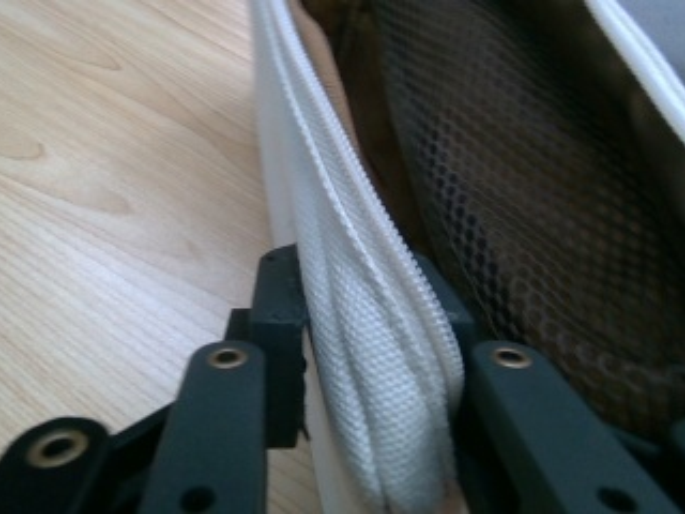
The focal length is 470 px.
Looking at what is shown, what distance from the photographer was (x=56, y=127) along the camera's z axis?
0.654 feet

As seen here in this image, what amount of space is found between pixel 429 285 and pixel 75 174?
0.171 meters

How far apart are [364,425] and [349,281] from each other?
2.4cm

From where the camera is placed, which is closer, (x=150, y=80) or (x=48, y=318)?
(x=48, y=318)

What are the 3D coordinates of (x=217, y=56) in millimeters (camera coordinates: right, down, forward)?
(-67, -107, 243)

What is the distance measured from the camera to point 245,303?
6.72 inches

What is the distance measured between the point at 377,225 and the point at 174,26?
9.09 inches

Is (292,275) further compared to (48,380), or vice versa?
(48,380)

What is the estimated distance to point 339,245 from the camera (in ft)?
0.279

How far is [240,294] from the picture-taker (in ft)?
0.565

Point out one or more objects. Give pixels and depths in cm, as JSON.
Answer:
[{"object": "pouch", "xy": [339, 258], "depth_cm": 8.4}]

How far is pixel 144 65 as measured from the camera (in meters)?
0.230

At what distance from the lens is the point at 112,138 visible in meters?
0.201

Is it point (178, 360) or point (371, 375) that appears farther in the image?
point (178, 360)

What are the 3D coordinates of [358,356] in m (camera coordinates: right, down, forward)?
(0.002, 0.016, 0.077)

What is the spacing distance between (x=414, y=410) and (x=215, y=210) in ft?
0.455

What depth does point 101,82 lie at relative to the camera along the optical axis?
219 millimetres

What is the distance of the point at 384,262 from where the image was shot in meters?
0.081
